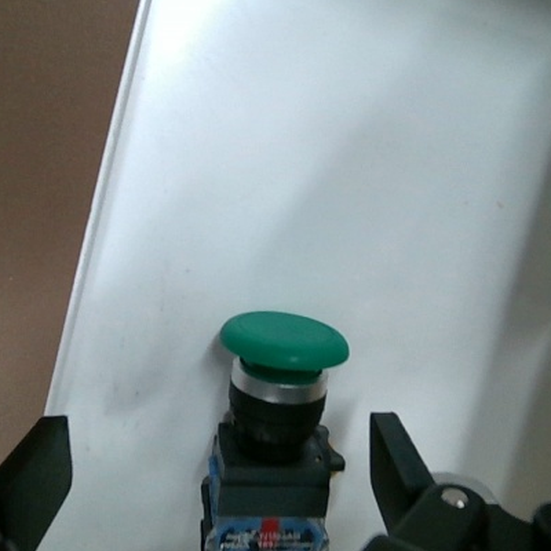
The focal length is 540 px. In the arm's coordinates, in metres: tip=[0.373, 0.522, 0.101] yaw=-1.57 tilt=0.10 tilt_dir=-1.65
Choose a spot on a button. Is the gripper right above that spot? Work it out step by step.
Button: at (277, 442)
Spot straight below the gripper: (218, 423)
Offset right in the picture ≈ 0.016 m
Offset up in the picture ≈ 0.001 m
Picture right, in the arm's axes = (cos(yaw), sin(yaw)) = (cos(-1.57), sin(-1.57)) = (0.001, -1.000)
Picture up, in the arm's axes = (-sin(yaw), cos(yaw)) = (1.000, 0.001)
Move = offset right × picture right + offset up × picture up = 0.016 × (0.001, -1.000) + 0.001 × (1.000, 0.001) = (0.001, -0.016) m
New position = tip + move = (0.373, 0.522) + (0.001, -0.016) = (0.374, 0.506) m
Distance to move = √(0.001² + (-0.016)²) = 0.016 m
Lined up (within 0.02 m)? 0.016 < 0.02, so yes
